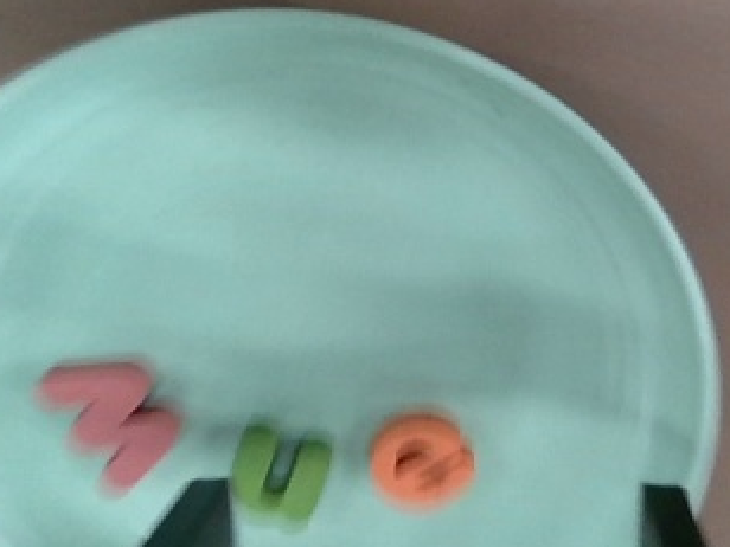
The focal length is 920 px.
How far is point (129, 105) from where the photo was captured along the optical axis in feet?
0.67

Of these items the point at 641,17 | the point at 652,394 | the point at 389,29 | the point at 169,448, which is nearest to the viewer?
the point at 389,29

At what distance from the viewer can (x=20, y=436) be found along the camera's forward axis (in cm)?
24.5

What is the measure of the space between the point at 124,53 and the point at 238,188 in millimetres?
44

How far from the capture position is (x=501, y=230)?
0.730ft

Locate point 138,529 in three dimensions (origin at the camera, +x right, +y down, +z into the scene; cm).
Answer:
(-5.8, 6.6, 25.8)

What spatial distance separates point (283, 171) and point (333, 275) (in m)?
0.03

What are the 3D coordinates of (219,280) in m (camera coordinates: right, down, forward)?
(-0.034, 0.001, 0.231)

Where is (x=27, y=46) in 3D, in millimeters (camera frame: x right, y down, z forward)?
(-75, -51, 213)

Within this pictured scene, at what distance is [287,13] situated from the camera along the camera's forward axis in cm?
18.1

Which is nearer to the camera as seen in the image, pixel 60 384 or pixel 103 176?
pixel 103 176

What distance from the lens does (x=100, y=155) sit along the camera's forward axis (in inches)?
8.44

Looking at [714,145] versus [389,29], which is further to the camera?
[714,145]

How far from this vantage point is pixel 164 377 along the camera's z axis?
24.1 cm

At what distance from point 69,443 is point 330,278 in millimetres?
79

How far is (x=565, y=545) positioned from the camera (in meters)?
0.25

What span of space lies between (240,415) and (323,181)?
0.07 meters

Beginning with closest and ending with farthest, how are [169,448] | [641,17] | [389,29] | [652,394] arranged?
[389,29]
[641,17]
[652,394]
[169,448]

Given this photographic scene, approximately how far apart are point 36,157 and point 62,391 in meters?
0.06

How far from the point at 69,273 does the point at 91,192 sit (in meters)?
0.02

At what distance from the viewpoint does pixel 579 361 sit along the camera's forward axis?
23.4 cm

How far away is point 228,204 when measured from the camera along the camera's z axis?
0.22 meters

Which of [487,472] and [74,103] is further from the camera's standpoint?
[487,472]
